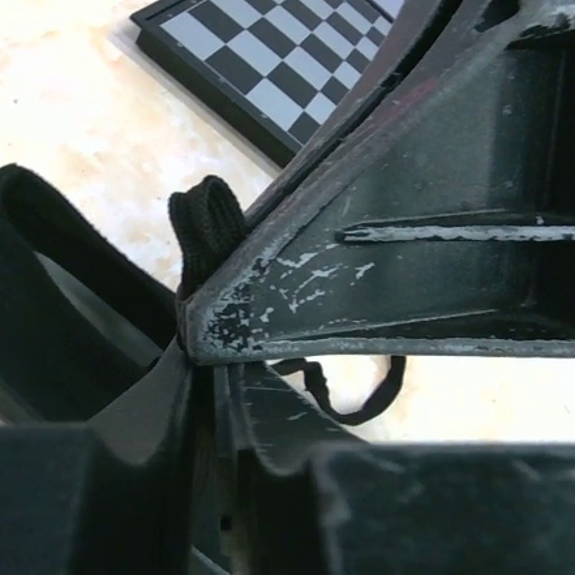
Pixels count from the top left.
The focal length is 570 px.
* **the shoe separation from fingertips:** 2.5 inches
